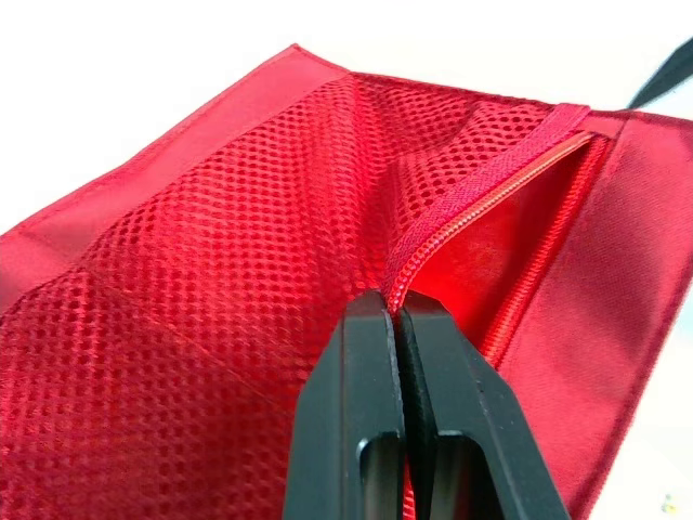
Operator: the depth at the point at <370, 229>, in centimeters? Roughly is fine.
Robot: Roughly 12 centimeters.
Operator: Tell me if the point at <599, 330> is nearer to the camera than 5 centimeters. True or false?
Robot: False.
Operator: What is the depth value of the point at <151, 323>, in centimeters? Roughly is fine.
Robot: 11 centimeters.
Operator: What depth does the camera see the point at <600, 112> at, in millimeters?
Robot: Roughly 124 millimeters from the viewpoint.
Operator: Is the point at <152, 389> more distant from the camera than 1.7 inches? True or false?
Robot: True.
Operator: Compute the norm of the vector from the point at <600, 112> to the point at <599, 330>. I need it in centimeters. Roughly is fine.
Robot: Roughly 7 centimeters.
